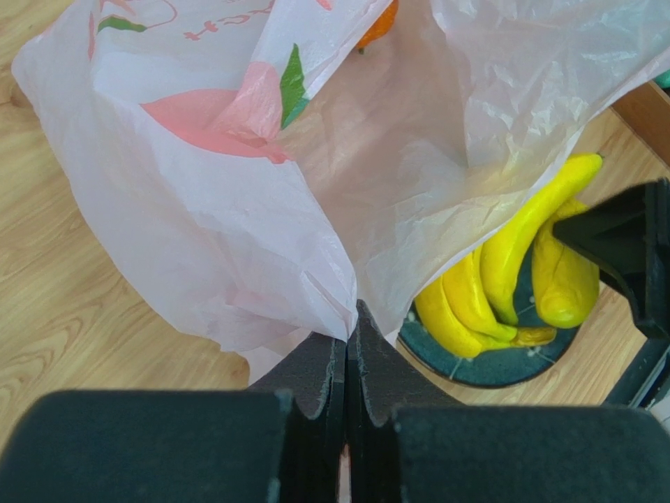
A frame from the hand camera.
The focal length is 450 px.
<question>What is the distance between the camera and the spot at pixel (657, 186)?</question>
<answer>about 0.274 m</answer>
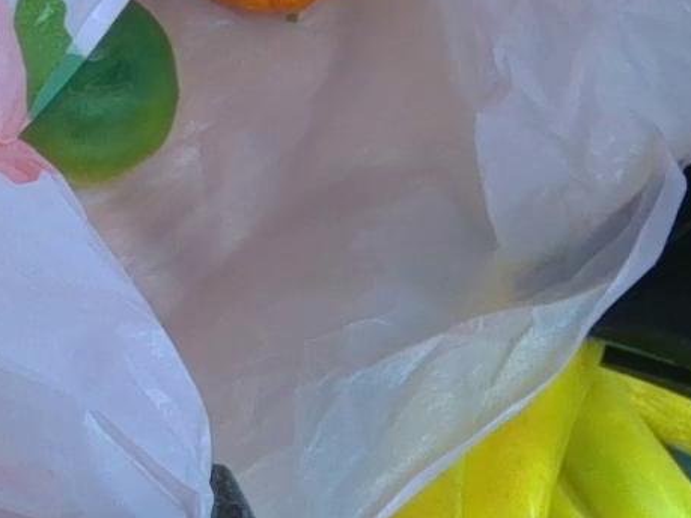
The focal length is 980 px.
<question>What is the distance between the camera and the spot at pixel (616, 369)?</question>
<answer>about 0.341 m</answer>
